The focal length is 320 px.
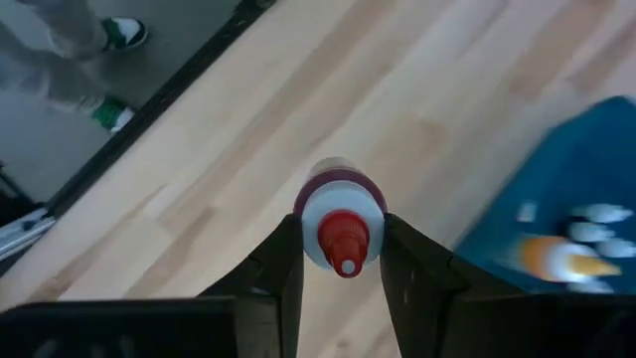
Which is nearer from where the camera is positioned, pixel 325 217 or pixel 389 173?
pixel 325 217

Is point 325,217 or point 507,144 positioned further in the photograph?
point 507,144

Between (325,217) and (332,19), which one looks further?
(332,19)

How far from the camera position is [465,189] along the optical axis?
1.069ft

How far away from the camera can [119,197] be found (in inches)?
12.39

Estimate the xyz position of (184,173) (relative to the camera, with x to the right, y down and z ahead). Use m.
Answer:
(-0.129, -0.005, 0.319)

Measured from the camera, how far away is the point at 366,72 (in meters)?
0.334

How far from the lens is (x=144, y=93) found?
3.178 feet

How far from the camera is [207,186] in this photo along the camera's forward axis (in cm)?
31.8

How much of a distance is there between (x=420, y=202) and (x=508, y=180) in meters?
0.094

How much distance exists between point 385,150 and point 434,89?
84 millimetres

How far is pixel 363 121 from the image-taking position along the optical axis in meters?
0.329

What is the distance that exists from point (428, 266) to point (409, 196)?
263 millimetres

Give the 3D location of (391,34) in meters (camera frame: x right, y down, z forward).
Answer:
(0.080, -0.152, 0.339)

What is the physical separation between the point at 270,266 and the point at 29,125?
4.335 ft

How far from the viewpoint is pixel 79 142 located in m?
1.006

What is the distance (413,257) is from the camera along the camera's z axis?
0.245 ft
